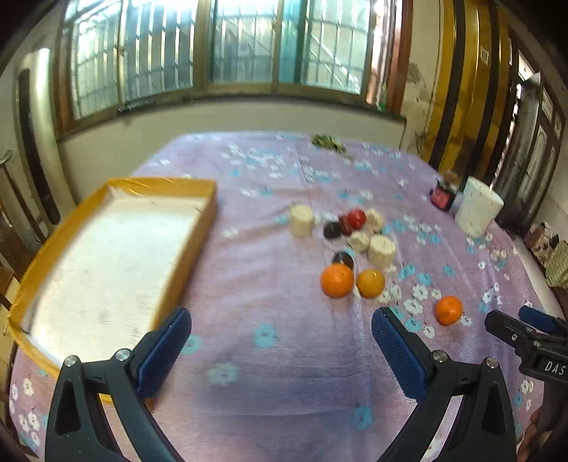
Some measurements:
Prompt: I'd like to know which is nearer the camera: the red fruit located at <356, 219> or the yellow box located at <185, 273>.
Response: the yellow box

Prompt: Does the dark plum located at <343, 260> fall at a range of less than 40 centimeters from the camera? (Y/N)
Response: Y

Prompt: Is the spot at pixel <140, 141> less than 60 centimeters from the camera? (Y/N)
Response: N

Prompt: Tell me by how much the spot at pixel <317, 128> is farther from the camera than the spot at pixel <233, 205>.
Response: 88.6 centimeters

